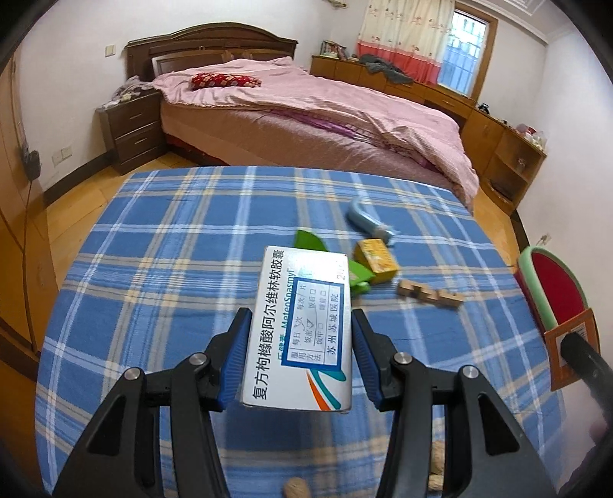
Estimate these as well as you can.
1. Edge to edge, how wide is the white box? Tell me briefly.
roughly 0.048 m
2. Distance of the white box from the lens? Tell me briefly.
0.102 m from the camera.
